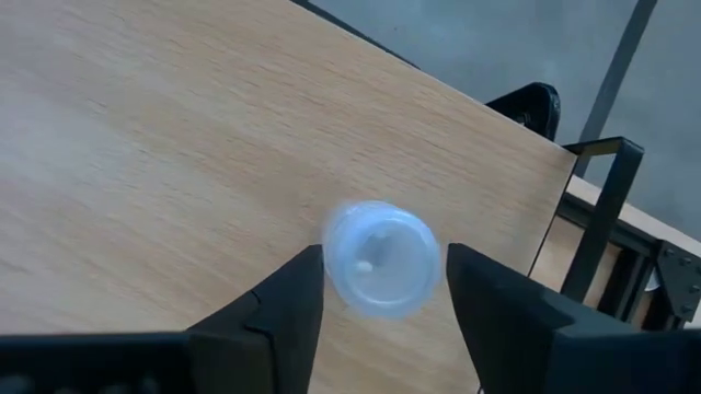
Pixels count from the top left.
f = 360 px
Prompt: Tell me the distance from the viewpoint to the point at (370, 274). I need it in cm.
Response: The depth is 12.2 cm.

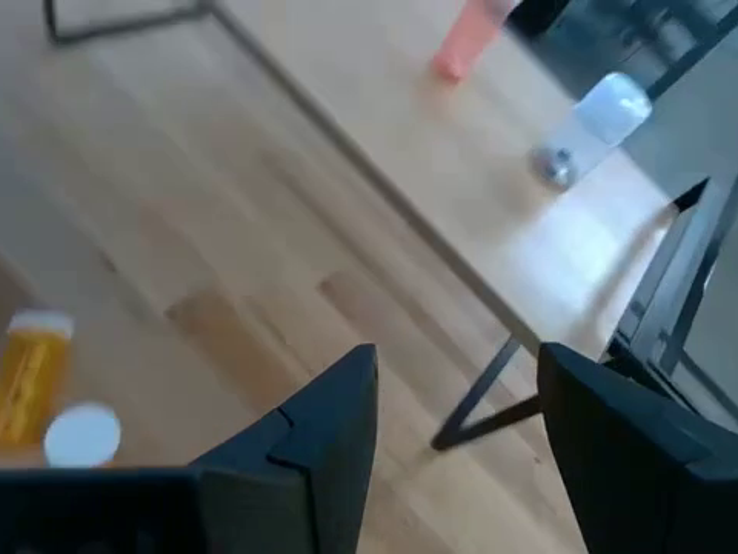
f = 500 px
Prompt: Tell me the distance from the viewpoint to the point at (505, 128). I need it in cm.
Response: The depth is 30.0 cm.

